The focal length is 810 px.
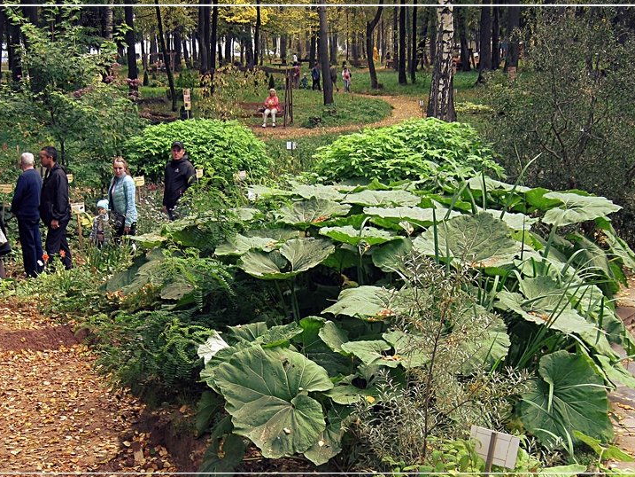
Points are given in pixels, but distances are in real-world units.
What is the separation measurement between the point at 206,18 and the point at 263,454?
26.1 m

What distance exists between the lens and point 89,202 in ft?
37.1

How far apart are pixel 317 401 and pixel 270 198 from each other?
2.58 metres

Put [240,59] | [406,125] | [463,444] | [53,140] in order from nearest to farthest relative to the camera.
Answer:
[463,444] < [406,125] < [53,140] < [240,59]

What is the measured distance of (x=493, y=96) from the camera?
28.8 feet

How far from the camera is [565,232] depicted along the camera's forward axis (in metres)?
6.28

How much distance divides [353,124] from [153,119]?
590 centimetres

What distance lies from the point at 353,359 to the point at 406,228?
1.10m

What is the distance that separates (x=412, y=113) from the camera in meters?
26.9

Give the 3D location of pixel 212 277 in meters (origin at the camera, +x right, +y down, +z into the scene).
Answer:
(-0.61, 0.23, 4.80)

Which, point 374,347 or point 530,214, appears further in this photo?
point 530,214

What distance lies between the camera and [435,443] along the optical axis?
11.0ft

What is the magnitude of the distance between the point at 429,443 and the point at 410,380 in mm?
276

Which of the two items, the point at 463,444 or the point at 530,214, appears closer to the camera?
the point at 463,444

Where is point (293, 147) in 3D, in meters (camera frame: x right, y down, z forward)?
(-0.38, -1.43, 12.86)

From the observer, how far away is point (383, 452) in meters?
3.29

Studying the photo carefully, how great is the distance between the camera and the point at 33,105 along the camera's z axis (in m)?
10.2

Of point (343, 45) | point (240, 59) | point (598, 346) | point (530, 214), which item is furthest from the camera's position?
point (343, 45)

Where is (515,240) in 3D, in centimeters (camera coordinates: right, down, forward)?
(117, 1, 478)

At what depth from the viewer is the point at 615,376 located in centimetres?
429

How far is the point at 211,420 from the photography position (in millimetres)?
4022

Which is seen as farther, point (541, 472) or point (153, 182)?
point (153, 182)

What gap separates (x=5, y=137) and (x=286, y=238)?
17.6 m
